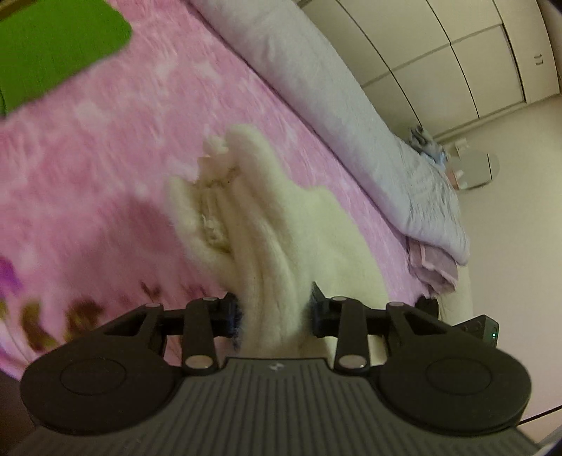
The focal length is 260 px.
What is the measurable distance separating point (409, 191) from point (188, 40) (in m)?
1.112

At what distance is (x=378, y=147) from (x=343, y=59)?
1.264m

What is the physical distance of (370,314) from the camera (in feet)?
0.305

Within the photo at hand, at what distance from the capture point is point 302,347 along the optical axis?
0.354 feet

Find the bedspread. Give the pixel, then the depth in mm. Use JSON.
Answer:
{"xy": [116, 151], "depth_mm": 310}

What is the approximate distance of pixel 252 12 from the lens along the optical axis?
0.529 metres

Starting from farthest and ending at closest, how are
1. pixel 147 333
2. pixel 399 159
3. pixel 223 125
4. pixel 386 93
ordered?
pixel 386 93 → pixel 399 159 → pixel 223 125 → pixel 147 333

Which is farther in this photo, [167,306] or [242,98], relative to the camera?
[242,98]

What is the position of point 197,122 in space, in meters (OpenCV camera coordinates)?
(-0.145, -0.201, 0.450)

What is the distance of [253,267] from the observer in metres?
0.115

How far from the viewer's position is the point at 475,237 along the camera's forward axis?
1528mm

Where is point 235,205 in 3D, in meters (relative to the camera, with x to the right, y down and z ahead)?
(-0.019, -0.012, 0.123)

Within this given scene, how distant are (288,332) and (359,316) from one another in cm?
3.3

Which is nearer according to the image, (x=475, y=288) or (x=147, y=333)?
(x=147, y=333)

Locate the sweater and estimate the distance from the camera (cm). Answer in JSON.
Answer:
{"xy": [267, 225], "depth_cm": 11.7}

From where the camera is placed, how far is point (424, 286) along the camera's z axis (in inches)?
51.67

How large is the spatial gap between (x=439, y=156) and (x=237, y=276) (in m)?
2.185

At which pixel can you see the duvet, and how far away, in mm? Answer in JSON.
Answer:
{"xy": [316, 70], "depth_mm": 702}

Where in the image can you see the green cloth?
(53,46)

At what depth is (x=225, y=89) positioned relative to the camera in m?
0.539

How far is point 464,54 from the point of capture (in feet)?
4.499
